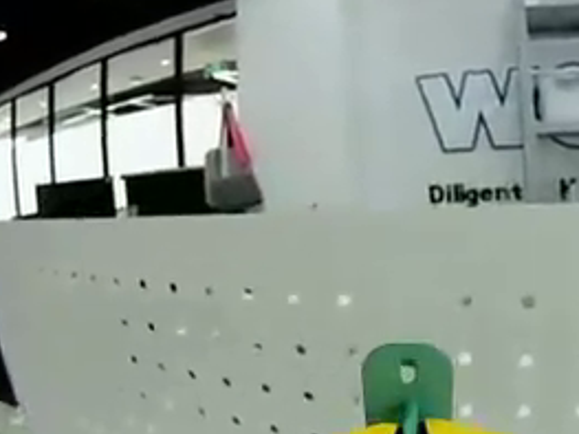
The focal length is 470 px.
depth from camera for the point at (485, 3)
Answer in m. Around 2.270 metres.
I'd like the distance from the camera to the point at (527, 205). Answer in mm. The point at (527, 205) sits about 159 millimetres away.
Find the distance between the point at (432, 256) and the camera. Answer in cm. It's about 18.0 centimetres away.
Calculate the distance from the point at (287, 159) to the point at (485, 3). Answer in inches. Best guess: 57.2 inches.
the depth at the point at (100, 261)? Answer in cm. 28.4 centimetres.
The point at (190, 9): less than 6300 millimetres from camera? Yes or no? Yes
